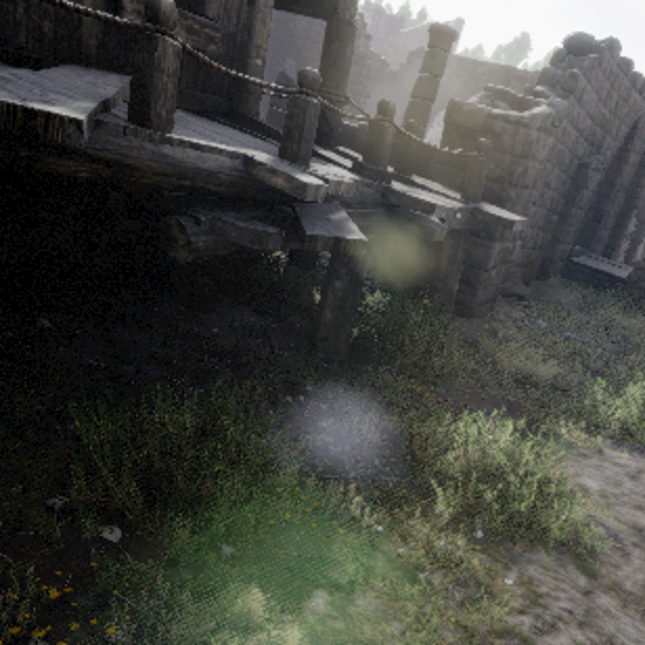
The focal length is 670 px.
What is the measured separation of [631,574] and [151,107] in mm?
4373

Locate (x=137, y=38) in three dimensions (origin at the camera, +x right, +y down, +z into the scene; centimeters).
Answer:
(-112, -174, 423)

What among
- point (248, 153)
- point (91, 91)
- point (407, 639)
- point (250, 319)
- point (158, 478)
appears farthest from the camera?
point (250, 319)

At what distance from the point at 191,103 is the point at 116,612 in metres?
5.52

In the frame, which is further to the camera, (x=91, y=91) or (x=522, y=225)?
(x=522, y=225)

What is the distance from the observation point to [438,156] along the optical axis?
413 inches

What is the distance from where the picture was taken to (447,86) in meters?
40.5

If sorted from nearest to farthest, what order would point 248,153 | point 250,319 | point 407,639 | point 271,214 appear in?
point 407,639 < point 248,153 < point 271,214 < point 250,319

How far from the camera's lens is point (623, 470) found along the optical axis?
6006mm

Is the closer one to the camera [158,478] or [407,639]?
[407,639]

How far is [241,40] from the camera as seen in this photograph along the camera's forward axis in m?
7.62

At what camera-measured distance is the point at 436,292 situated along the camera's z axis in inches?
348

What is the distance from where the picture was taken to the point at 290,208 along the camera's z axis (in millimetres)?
5695

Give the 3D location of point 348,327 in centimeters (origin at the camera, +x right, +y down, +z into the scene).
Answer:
(31, 5, 724)

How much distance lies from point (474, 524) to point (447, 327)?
412 centimetres

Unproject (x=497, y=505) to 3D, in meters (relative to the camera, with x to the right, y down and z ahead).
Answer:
(1.24, 1.29, 4.62)

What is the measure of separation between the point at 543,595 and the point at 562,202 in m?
12.1

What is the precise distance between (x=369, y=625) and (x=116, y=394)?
8.52 feet

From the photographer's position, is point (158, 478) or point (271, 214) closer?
point (158, 478)

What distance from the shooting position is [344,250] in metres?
5.17

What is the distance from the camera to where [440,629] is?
349 centimetres

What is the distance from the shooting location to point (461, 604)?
3.73m

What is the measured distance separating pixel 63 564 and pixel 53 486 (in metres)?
0.67
